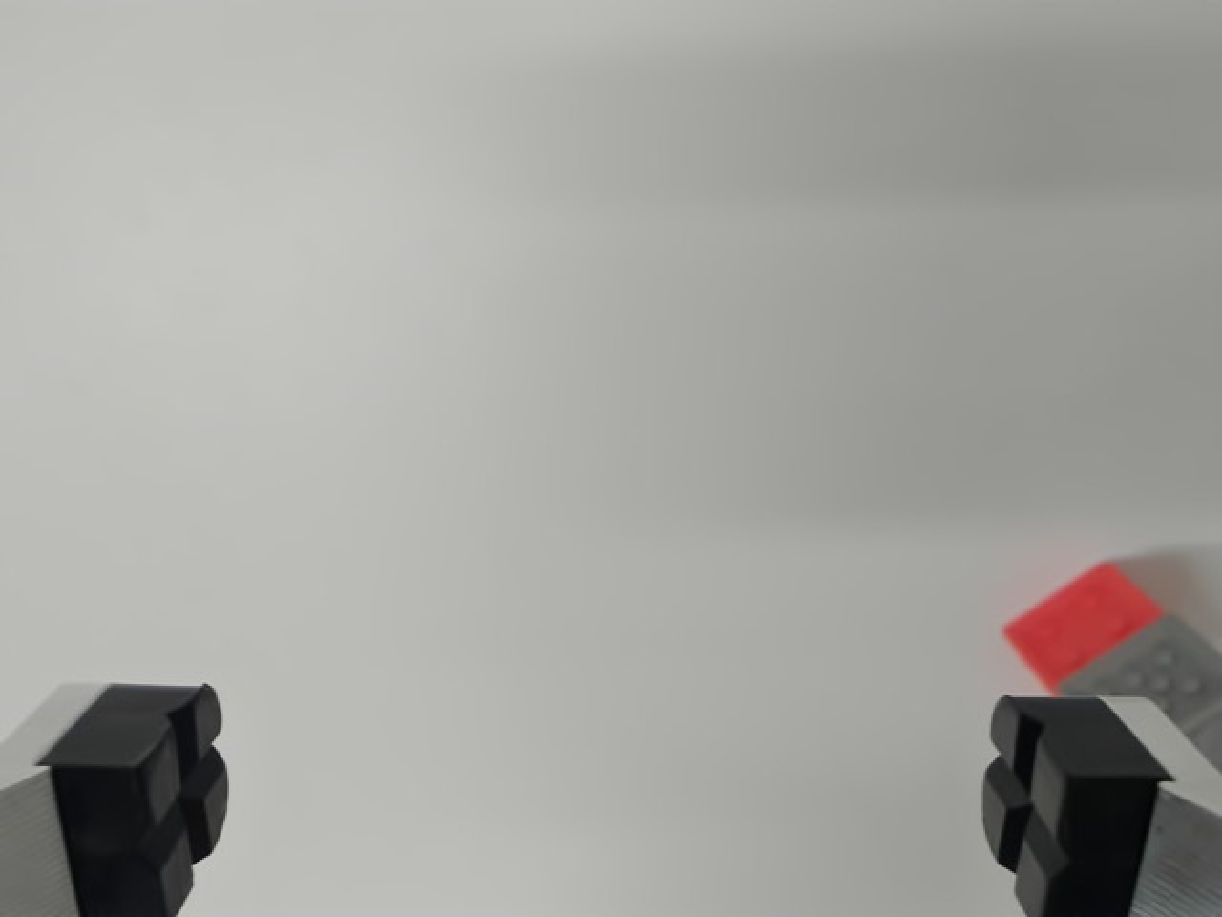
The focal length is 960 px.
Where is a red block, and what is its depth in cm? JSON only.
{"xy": [1100, 610], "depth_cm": 40.7}
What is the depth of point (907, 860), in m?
0.477
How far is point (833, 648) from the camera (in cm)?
44.1
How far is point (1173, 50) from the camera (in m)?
0.362
